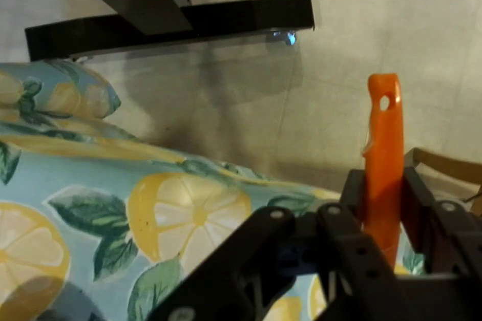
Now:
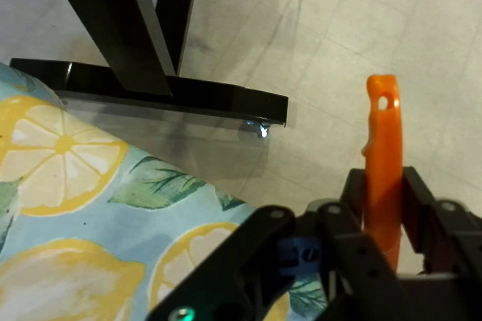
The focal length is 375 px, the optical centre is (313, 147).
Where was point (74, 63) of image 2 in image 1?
[85, 19]
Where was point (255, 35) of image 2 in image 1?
out of view
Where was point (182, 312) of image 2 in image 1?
on the gripper
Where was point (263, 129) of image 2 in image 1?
[290, 35]
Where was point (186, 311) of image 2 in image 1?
on the gripper
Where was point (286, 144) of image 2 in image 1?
[316, 44]
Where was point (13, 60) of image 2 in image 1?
[27, 31]
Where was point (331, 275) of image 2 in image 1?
on the gripper
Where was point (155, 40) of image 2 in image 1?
out of view
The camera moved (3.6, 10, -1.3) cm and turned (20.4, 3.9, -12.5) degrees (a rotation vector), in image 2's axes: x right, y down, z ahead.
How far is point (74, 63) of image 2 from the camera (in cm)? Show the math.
Match in image 1: (85, 19)
Lens distortion: small
With the camera's turn undone = (85, 19) rotated by (-20.4, -3.9, 12.5) degrees = (86, 107)
Parallax in y = 107 - 63 = 44 px
Pixels from centre = 107 - 147 = -40 px
Depth = (focal length × move down - pixels from centre × move ahead) / parallax = (375 × 10 - (-40) × (-1.3)) / 44 = (3750 - 52) / 44 = 3698 / 44 = 84.0 cm
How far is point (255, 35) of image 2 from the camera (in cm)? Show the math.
Match in image 1: out of view, so can't triangulate
Depth by eye ≈ 114.2 cm
